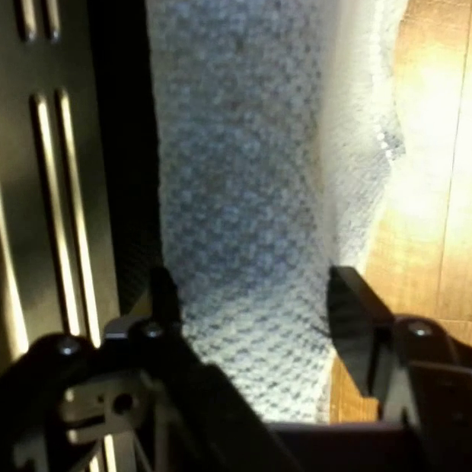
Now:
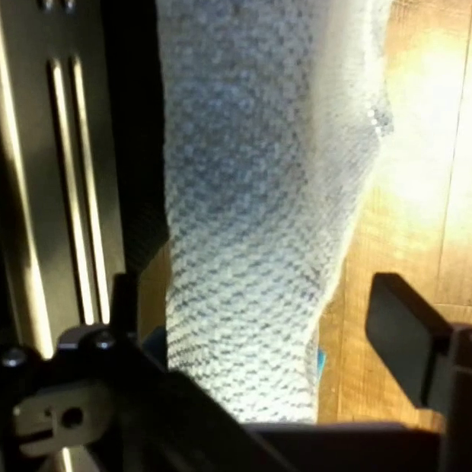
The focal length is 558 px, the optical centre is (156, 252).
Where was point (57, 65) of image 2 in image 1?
[42, 100]
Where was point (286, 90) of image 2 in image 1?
[294, 132]
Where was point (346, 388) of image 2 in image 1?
[345, 405]
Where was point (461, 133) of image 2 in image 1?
[459, 147]
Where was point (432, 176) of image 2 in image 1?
[430, 190]
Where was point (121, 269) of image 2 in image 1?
[114, 310]
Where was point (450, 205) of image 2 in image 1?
[449, 220]
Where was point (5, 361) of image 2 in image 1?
on the gripper
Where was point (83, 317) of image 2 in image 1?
hidden
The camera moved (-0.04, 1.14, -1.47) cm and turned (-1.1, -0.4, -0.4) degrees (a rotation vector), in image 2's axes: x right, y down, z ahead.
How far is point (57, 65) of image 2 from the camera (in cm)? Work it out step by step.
Same point in image 1: (42, 100)
Lens distortion: small
Without the rotation = (42, 100) rotated by (1.1, 0.4, 0.4) degrees = (47, 88)
Parallax in y = 88 - 65 = 23 px
Pixels from centre = 88 - 252 = -164 px
Depth = (focal length · move down - pixels from centre · move ahead) / parallax = (558 · 1.14 - (-164) · (-1.47)) / 23 = (636.12 - 241.08) / 23 = 395.04 / 23 = 17.2 cm
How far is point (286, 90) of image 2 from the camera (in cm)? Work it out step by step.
Same point in image 1: (294, 132)
Lens distortion: small
Without the rotation = (294, 132) rotated by (1.1, 0.4, 0.4) degrees = (300, 122)
Parallax in y = 122 - 90 = 32 px
Pixels from centre = 122 - 252 = -130 px
Depth = (focal length · move down - pixels from centre · move ahead) / parallax = (558 · 1.14 - (-130) · (-1.47)) / 32 = (636.12 - 191.1) / 32 = 445.02 / 32 = 13.9 cm
